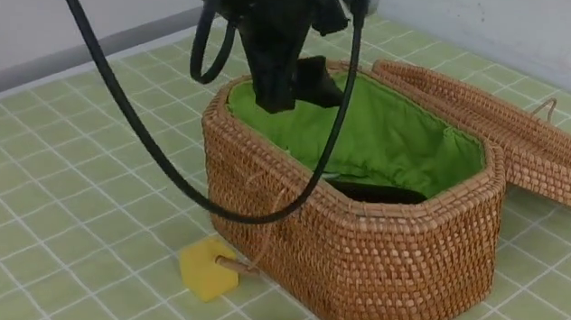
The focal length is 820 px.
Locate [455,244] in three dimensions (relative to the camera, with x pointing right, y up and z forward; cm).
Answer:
(12.6, -6.3, 59.6)

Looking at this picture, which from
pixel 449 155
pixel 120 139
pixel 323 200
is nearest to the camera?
pixel 323 200

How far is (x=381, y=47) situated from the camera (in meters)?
1.07

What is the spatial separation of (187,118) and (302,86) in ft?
1.32

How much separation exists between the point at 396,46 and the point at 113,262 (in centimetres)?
50.7

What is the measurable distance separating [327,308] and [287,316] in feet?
0.14

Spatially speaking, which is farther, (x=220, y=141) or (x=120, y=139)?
(x=120, y=139)

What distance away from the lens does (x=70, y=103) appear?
98.7cm

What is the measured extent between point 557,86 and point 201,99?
0.43 m

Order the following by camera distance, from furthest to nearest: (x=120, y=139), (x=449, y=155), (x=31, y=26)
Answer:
(x=31, y=26) → (x=120, y=139) → (x=449, y=155)

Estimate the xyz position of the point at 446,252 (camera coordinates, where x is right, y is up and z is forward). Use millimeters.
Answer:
(118, -68, 591)

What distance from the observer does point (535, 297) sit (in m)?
0.68

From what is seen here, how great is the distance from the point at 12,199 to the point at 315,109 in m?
0.31

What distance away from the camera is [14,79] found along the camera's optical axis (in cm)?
105.7

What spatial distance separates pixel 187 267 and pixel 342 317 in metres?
0.14

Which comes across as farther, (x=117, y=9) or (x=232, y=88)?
(x=117, y=9)

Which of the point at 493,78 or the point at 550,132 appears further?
the point at 493,78

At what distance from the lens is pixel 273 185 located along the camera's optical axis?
637 mm

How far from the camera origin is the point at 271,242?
0.67 meters

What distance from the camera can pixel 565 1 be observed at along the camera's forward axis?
91.6 centimetres

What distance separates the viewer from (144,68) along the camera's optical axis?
1055 mm

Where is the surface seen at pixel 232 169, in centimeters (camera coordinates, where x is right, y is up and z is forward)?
(-4.3, -0.8, 68.3)

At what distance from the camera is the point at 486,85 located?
0.98m
